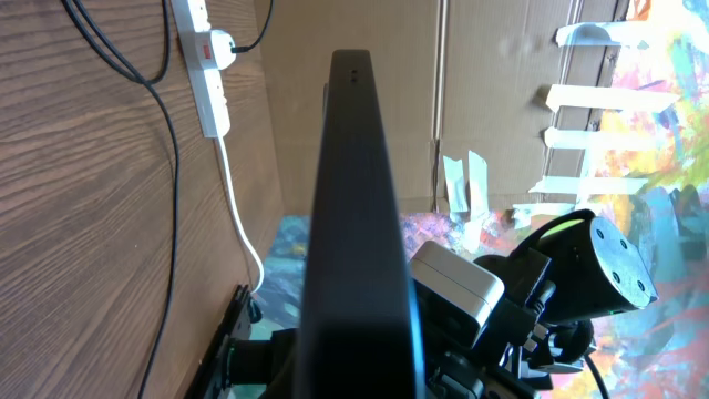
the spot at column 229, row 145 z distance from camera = 655 millimeters
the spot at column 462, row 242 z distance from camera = 1090 millimeters
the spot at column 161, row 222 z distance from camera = 432 millimeters
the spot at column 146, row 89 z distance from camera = 410 millimeters
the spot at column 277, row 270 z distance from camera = 1149 millimeters
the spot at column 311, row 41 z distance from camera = 855 millimeters
